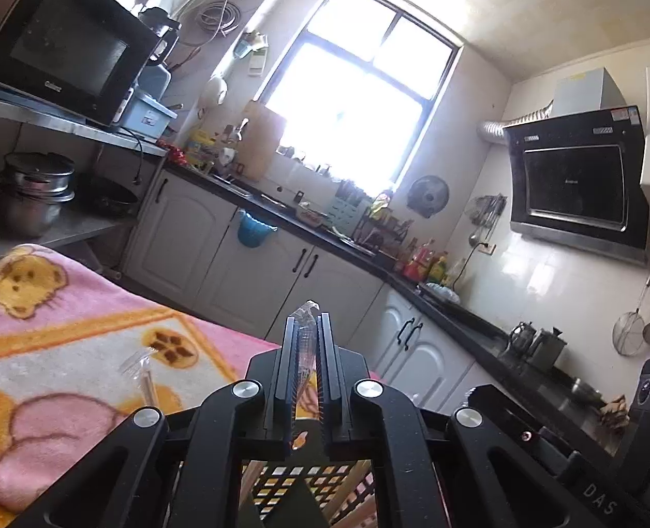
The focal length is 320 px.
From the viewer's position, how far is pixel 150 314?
46.8 cm

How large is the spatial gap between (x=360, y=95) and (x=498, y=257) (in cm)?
142.4

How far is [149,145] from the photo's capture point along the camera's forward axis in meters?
1.093

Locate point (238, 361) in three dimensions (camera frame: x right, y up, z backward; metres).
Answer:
(-0.140, -0.162, -0.497)

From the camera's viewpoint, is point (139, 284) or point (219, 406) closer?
point (219, 406)

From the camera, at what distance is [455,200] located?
216.4cm

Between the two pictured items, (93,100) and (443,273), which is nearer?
(93,100)

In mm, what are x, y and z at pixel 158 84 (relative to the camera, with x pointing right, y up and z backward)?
(-759, 833, -1161)

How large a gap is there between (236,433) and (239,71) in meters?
2.176

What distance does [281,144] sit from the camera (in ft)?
6.508

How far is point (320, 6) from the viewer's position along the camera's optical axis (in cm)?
184.8

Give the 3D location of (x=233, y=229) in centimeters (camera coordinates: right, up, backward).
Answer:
(-42.5, 16.3, -144.3)

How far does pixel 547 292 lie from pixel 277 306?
1334 millimetres

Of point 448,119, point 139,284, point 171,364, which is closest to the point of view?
point 171,364

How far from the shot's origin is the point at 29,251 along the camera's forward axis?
34.8 centimetres

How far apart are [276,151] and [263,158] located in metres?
0.113

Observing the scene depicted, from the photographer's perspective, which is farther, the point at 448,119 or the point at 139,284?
the point at 448,119

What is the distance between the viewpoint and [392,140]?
2.137m

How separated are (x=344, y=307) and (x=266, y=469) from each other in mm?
1443

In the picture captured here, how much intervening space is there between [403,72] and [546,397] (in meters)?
2.308

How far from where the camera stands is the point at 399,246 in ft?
6.753

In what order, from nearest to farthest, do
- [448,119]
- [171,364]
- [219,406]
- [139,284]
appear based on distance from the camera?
[219,406] < [171,364] < [139,284] < [448,119]

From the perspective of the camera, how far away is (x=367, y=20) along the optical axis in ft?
6.365
